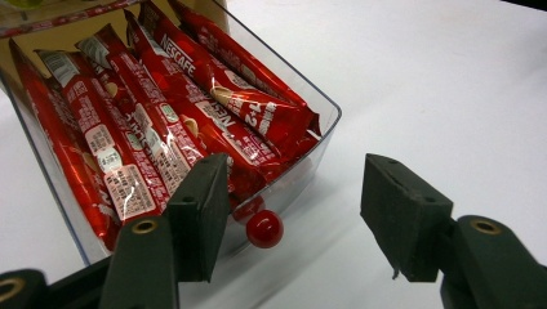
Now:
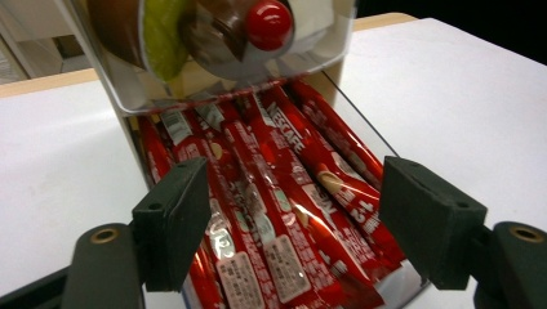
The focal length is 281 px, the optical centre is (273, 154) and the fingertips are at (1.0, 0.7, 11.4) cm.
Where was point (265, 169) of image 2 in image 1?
[151, 89]
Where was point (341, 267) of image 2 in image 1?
[228, 160]
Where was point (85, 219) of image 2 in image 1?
out of view
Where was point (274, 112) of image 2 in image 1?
[166, 44]
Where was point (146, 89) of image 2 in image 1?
out of view
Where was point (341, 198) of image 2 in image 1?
[233, 108]
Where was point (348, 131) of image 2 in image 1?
[237, 47]
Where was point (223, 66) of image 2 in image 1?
out of view
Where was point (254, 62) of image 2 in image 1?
out of view
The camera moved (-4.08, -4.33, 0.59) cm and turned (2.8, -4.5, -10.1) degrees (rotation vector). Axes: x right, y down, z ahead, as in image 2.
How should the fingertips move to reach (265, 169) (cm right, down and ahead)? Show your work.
In image 1: (151, 89)
Lens distortion: small
Without the rotation = (151, 89) rotated by (-2.8, 4.5, 10.1) degrees = (189, 87)
Disparity in y = 87 − 169 = -82 px
Pixels from centre = 87 − 154 = -67 px
Depth = (focal length × move down − pixels from centre × move ahead) / disparity = (281 × (-4.33) − (-67) × 0.59) / (-82) = (-1216.73 − (-39.53)) / (-82) = -1177.2 / (-82) = 14.4 cm
Right of the camera = (x − centre x) × depth / focal length = (265 − 273) × 14.4 / 281 = -0.4 cm
Down from the camera = (y − centre y) × depth / focal length = (169 − 154) × 14.4 / 281 = 0.8 cm
From the fingertips = (right, down, depth) − fingertips = (-0.4, 0.8, 14.4) − (1.0, 0.7, 11.4) = (-1.4, 0.1, 3.0) cm
Between the fingers? no
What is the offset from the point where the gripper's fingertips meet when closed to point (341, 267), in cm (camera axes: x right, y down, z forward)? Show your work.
In image 1: (228, 160)
Lens distortion: small
Without the rotation = (228, 160) rotated by (-2.8, 4.5, 10.1) degrees = (249, 168)
Disparity in y = 168 − 267 = -99 px
Pixels from centre = 168 − 154 = 14 px
Depth = (focal length × move down − pixels from centre × move ahead) / disparity = (281 × (-4.33) − 14 × 0.59) / (-99) = (-1216.73 − 8.26) / (-99) = -1224.99 / (-99) = 12.4 cm
Right of the camera = (x − centre x) × depth / focal length = (341 − 273) × 12.4 / 281 = 3.0 cm
Down from the camera = (y − centre y) × depth / focal length = (267 − 154) × 12.4 / 281 = 5.0 cm
From the fingertips = (right, down, depth) − fingertips = (3.0, 5.0, 12.4) − (1.0, 0.7, 11.4) = (2.0, 4.3, 1.0) cm
Between the fingers? no
